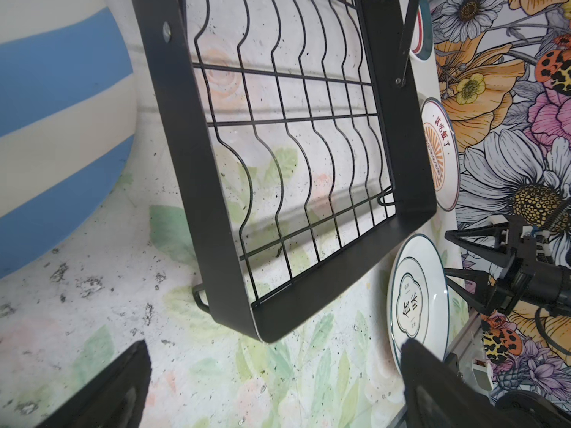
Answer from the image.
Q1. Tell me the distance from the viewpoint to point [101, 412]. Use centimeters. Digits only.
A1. 6.7

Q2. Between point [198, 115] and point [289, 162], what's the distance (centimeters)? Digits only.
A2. 13.6

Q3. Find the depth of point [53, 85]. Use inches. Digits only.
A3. 5.2

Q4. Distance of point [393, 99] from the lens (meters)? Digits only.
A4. 0.314

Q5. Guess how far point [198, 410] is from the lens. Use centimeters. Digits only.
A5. 17.6

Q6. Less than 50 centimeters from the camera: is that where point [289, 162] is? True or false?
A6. true

